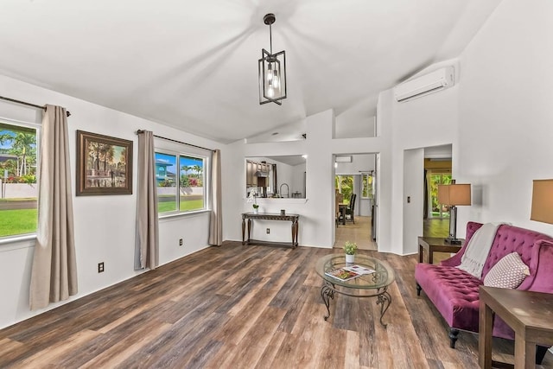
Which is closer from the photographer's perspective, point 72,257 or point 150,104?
point 72,257

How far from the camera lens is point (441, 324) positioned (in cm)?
252

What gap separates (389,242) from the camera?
5215mm

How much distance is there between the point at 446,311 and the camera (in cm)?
224

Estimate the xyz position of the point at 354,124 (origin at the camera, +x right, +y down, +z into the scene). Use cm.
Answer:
(223, -170, 734)

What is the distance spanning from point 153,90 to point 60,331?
269 cm

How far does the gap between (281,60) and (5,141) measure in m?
3.04

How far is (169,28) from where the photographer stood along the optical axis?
2.26 metres

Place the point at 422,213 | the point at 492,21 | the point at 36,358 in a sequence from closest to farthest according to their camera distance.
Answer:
the point at 36,358 → the point at 492,21 → the point at 422,213

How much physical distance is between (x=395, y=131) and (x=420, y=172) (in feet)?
3.15

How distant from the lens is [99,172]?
330cm

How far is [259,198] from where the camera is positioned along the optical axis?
20.0 feet

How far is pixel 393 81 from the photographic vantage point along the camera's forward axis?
479 centimetres

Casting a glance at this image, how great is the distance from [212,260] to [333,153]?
3283mm

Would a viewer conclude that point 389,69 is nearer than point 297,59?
No

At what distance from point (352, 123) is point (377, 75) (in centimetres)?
285

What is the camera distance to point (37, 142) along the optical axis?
2746mm

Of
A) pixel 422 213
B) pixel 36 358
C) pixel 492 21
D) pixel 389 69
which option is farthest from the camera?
pixel 422 213

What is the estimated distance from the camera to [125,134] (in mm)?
3668

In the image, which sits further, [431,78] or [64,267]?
[431,78]

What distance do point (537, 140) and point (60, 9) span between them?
420 centimetres

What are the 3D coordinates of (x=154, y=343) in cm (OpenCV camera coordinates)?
(-105, 136, 221)

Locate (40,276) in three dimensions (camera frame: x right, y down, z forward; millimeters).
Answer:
(-2353, 912, 2564)
